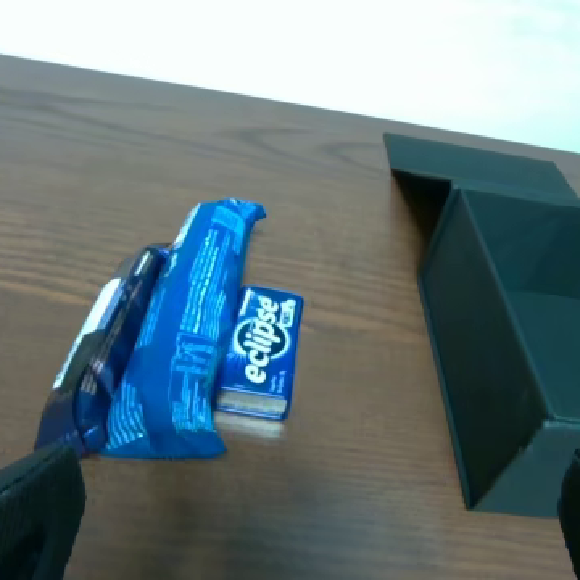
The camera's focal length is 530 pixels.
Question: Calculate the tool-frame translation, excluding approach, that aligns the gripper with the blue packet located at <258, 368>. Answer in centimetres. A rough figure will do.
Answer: left 3 centimetres, down 8 centimetres

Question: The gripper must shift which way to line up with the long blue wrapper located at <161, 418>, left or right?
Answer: left

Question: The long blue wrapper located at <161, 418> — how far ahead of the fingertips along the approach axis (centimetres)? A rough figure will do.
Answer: 11 centimetres

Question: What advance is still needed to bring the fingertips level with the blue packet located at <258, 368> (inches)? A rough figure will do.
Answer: 6 inches

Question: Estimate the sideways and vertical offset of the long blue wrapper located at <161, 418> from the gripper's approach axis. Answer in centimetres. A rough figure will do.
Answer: left 7 centimetres, down 8 centimetres

